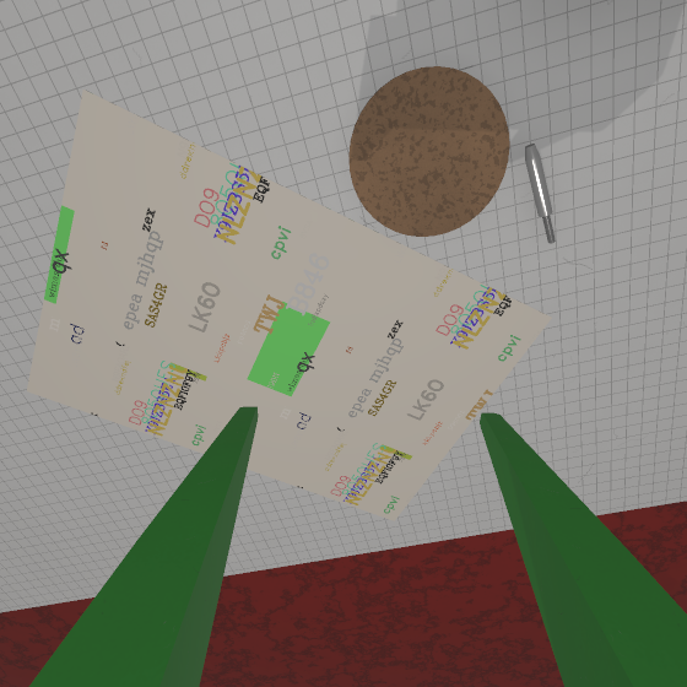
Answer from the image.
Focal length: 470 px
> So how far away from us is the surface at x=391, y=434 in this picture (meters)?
about 0.351m
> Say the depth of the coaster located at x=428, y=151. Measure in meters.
about 0.253m
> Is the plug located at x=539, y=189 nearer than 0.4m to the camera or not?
yes
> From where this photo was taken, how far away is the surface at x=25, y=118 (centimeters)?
about 25.1cm
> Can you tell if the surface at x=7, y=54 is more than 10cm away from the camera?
yes
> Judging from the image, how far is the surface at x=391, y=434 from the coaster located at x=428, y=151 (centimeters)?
about 19.7cm
